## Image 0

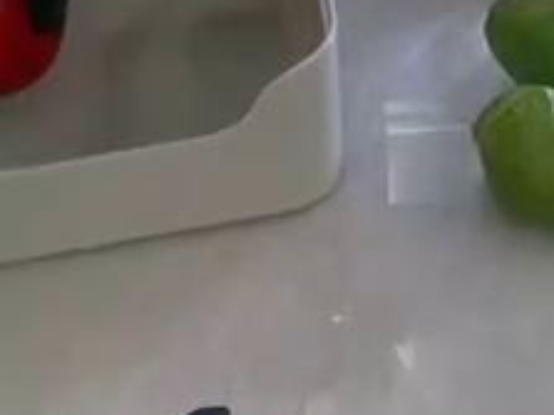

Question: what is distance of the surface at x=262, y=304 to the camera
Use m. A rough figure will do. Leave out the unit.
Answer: 0.32

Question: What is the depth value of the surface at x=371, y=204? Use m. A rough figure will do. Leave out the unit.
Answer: 0.34

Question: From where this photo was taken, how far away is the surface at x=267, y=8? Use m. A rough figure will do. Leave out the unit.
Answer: 0.42

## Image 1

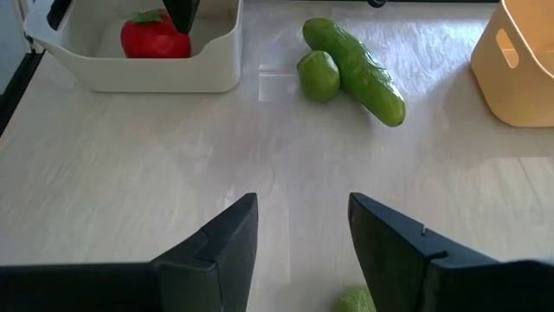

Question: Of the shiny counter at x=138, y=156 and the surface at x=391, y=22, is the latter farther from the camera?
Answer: yes

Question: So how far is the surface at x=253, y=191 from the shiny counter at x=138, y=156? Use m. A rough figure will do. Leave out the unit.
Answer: 0.13

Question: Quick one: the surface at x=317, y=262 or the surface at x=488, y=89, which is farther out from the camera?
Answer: surface at x=488, y=89

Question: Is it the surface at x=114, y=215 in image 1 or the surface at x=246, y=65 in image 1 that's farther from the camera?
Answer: surface at x=246, y=65 in image 1

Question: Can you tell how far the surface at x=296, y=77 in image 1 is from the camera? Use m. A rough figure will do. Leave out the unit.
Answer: 0.34

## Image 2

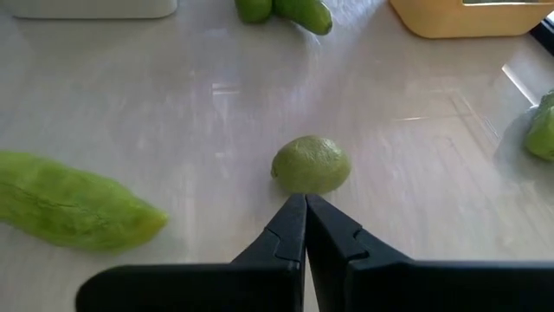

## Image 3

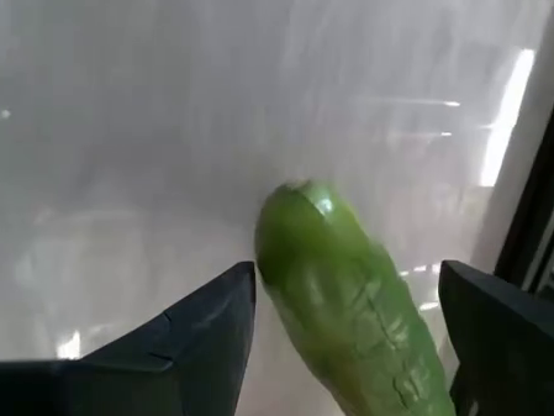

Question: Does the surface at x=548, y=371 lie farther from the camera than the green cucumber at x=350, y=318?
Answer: no

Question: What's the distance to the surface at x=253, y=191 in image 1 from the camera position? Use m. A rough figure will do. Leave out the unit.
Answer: 0.27

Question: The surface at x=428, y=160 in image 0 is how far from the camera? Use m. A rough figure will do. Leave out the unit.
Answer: 0.35

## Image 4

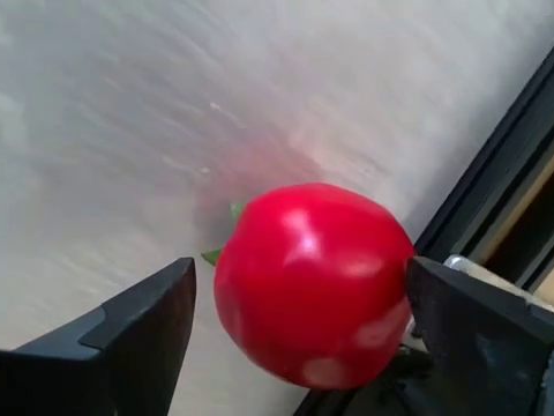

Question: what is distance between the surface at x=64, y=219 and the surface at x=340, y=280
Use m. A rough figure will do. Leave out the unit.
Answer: 0.10

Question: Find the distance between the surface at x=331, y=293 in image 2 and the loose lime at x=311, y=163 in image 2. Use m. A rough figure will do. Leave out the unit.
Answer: 0.13

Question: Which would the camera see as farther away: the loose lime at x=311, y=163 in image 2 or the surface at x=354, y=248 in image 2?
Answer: loose lime at x=311, y=163 in image 2

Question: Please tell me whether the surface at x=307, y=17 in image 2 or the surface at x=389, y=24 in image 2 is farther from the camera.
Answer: surface at x=389, y=24 in image 2

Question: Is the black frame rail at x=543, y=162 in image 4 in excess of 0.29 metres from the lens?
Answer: no

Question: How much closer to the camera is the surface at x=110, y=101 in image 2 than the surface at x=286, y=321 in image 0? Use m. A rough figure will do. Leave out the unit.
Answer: 0.06

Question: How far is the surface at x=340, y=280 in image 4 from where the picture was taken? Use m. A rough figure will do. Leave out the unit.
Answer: 0.11

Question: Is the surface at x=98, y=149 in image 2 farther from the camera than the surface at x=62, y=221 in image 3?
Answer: yes

